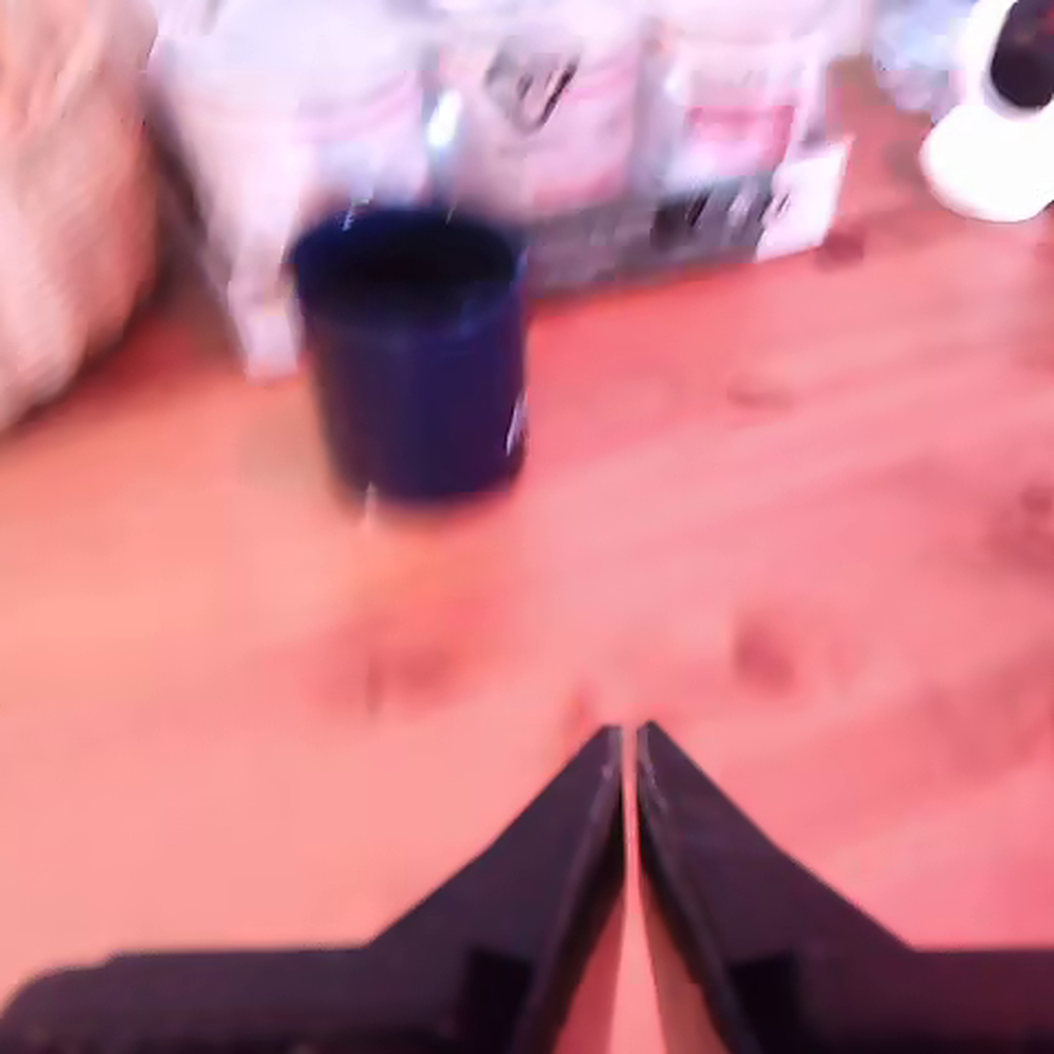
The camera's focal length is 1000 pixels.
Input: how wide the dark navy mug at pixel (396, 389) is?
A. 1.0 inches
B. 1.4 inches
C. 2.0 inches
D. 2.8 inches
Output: D.
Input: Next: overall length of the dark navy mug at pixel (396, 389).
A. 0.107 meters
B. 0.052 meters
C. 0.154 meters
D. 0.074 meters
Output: A.
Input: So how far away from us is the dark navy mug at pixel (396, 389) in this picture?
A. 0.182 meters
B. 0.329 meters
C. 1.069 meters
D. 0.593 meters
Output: B.
